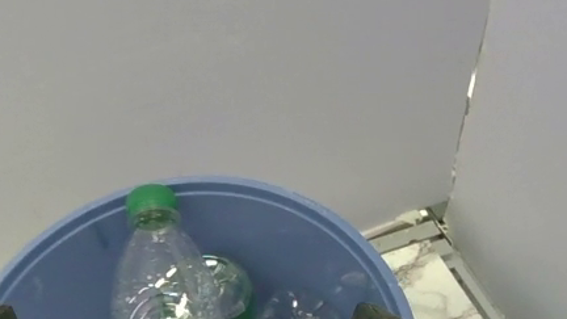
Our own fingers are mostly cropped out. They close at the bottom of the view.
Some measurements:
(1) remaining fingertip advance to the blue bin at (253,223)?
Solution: ~6 inches.
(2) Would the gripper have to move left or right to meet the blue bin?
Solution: Right.
